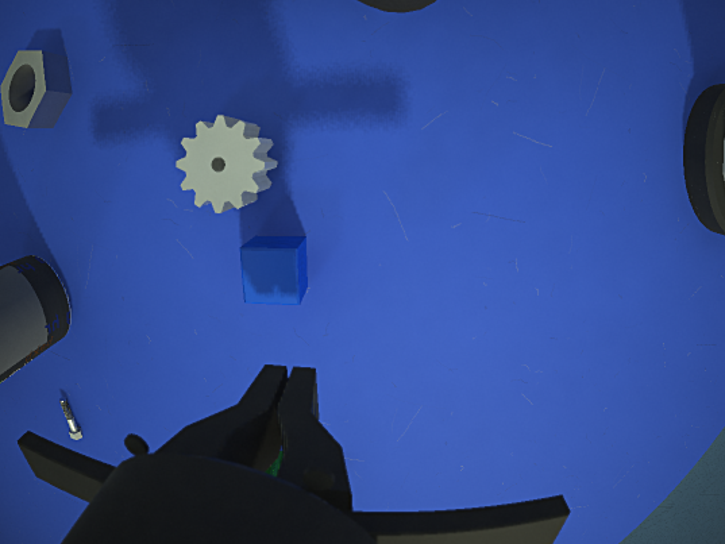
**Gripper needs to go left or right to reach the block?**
left

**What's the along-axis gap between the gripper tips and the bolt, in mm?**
48

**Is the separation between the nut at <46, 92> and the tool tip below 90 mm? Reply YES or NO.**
NO

